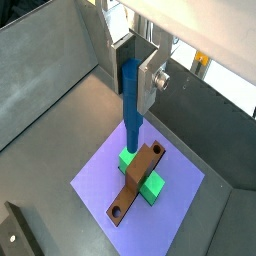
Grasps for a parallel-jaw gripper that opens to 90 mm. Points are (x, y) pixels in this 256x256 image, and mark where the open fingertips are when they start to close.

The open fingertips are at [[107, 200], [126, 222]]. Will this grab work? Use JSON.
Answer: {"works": false, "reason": "off_balance"}

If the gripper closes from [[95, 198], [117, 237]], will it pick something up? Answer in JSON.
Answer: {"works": false, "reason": "slips"}

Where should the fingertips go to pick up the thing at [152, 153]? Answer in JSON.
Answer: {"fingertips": [[120, 172], [140, 195]]}

